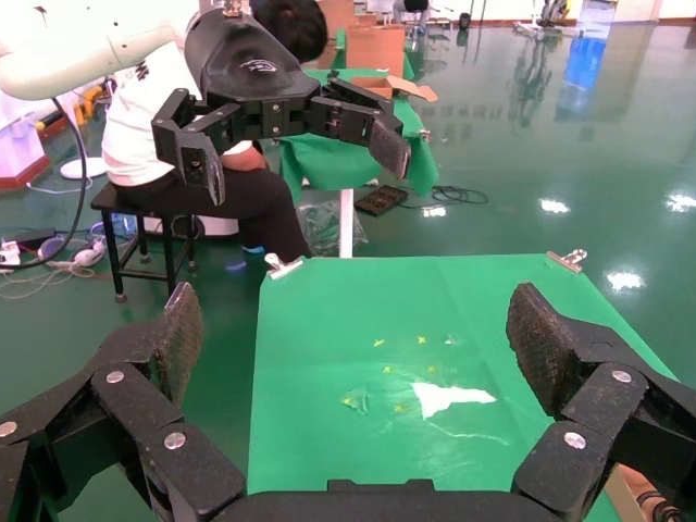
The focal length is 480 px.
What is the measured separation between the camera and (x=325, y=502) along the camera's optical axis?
0.067 m

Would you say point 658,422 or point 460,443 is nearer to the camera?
point 658,422

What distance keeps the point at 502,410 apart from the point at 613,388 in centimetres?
57.6

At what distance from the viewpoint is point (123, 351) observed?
0.347ft

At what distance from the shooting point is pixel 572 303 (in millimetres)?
818

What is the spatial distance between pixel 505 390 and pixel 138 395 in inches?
25.07

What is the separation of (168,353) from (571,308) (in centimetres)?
81.1

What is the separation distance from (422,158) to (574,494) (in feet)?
5.816

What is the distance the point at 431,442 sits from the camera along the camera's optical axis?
58.2 centimetres

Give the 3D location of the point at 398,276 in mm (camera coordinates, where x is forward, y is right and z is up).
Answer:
(874, 90, -29)

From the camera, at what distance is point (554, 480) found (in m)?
0.072

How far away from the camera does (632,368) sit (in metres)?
0.103

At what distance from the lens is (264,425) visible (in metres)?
0.595

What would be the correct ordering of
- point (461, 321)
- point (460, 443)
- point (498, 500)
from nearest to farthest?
point (498, 500) < point (460, 443) < point (461, 321)

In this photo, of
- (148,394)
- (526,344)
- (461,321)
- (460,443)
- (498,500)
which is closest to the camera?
(498,500)

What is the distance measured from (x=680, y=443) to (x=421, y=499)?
58 millimetres

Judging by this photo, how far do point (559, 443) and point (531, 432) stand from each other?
1.914ft

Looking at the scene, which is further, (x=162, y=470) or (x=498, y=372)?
(x=498, y=372)

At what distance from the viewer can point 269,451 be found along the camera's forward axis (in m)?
0.563

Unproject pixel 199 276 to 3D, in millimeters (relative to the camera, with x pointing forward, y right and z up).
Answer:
(2030, -648, -68)

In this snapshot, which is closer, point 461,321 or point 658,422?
point 658,422

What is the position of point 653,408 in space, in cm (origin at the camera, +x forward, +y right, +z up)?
(9.9, 6.2, -3.0)

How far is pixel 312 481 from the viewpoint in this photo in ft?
1.748
